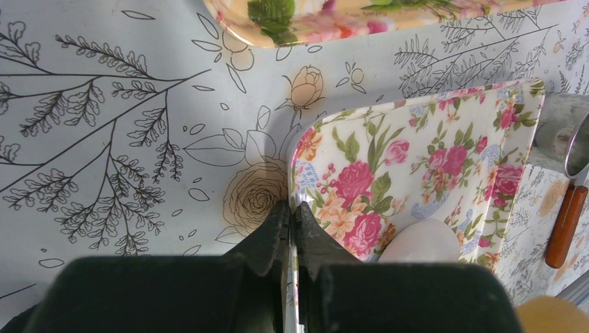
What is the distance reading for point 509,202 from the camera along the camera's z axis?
0.813 ft

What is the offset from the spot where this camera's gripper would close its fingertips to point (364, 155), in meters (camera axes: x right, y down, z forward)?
(0.039, -0.027, 0.014)

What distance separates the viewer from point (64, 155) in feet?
0.324

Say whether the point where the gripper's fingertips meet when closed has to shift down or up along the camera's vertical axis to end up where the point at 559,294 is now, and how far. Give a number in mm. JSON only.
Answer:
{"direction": "down", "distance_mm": 197}

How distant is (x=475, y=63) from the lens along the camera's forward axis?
7.48 inches

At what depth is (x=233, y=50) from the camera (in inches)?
4.49

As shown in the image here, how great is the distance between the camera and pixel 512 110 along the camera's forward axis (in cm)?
22.5

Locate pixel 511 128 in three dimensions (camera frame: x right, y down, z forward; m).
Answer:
(0.169, -0.032, 0.231)

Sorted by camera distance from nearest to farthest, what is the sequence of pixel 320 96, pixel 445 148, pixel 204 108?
pixel 204 108 < pixel 320 96 < pixel 445 148

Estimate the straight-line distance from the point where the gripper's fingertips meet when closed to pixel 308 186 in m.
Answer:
0.013

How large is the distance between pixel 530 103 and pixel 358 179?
0.515 feet

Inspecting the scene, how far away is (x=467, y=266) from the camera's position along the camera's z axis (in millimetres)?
34

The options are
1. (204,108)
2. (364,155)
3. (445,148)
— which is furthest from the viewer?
(445,148)

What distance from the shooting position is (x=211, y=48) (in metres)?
0.110

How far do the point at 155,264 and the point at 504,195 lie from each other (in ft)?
0.944

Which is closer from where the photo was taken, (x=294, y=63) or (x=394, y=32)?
(x=294, y=63)

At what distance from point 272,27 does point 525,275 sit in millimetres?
456

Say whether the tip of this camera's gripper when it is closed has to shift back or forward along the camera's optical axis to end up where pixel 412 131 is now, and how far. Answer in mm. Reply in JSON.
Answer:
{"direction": "forward", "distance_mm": 27}

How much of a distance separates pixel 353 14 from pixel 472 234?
8.84 inches

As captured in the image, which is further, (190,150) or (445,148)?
(445,148)

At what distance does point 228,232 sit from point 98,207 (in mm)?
54

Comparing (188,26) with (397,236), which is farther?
(397,236)

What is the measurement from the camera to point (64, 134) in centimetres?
9.7

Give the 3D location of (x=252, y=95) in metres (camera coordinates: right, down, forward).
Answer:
(-0.018, -0.031, 0.124)

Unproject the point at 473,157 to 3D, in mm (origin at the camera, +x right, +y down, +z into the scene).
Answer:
(132, -9, 220)

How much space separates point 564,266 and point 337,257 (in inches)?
22.76

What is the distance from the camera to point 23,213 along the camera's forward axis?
9.8 cm
